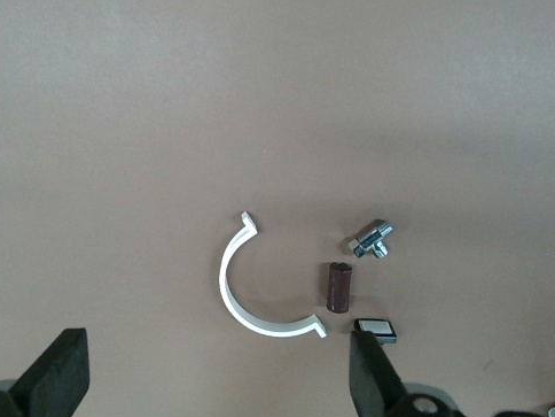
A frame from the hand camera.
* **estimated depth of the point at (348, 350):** 644 mm.
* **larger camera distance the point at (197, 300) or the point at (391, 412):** The point at (197, 300).
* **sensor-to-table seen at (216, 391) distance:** 652 mm.
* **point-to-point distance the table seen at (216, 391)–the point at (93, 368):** 181 mm.
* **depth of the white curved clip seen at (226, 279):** 606 mm.
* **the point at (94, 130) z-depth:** 547 mm.
